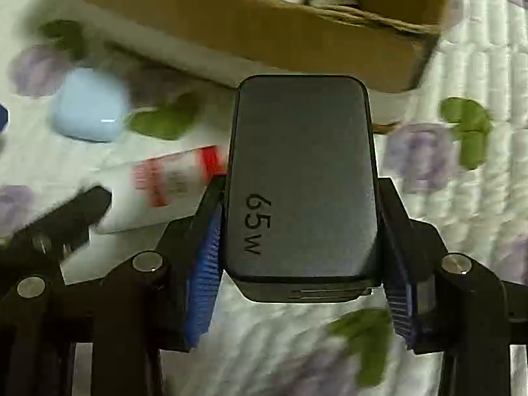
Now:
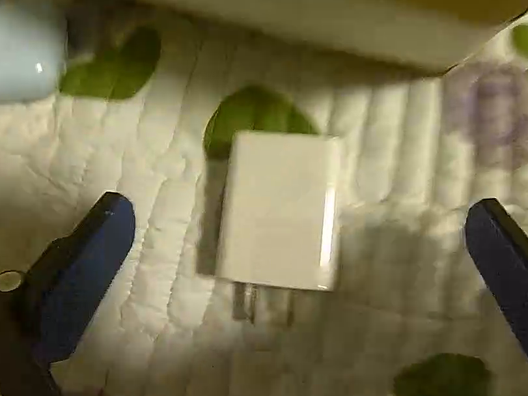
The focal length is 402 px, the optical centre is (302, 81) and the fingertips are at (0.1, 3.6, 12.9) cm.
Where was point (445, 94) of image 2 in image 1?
[388, 145]
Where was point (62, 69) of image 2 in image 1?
[129, 115]
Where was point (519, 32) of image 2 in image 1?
[446, 104]
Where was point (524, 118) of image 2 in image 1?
[441, 161]
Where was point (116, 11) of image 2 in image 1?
[170, 78]
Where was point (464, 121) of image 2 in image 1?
[398, 163]
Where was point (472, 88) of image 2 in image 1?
[407, 141]
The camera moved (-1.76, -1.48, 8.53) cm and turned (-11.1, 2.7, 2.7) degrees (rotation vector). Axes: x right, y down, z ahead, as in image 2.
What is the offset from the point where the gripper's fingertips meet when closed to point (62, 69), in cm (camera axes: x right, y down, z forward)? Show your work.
In image 1: (129, 115)
Lens distortion: too large to triangulate
Depth by eye ~ 14.9 cm
Right of the camera ~ -10.2 cm
Down from the camera ~ -0.5 cm
From the fingertips = (right, down, depth) - fingertips = (-10.2, -0.5, 14.9) - (0.1, 3.6, 12.9) = (-10.3, -4.1, 2.0) cm
Would the fingertips close on that exact spot? no
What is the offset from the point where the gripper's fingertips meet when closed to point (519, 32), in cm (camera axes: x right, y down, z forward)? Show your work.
In image 1: (446, 104)
Lens distortion: too large to triangulate
Depth by eye ~ 15.4 cm
Right of the camera ~ 9.4 cm
Down from the camera ~ -2.1 cm
From the fingertips = (right, down, depth) - fingertips = (9.4, -2.1, 15.4) - (0.1, 3.6, 12.9) = (9.3, -5.7, 2.5) cm
Would the fingertips close on that exact spot? no
